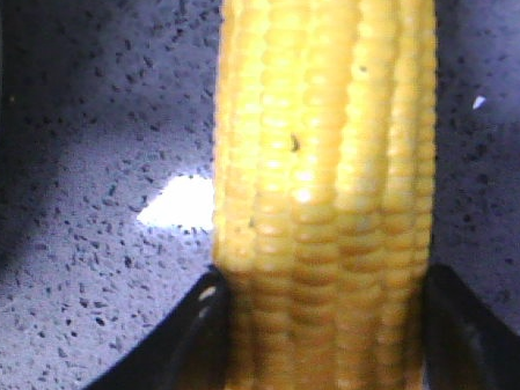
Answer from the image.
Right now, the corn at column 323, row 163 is 3.5 centimeters from the gripper tips.
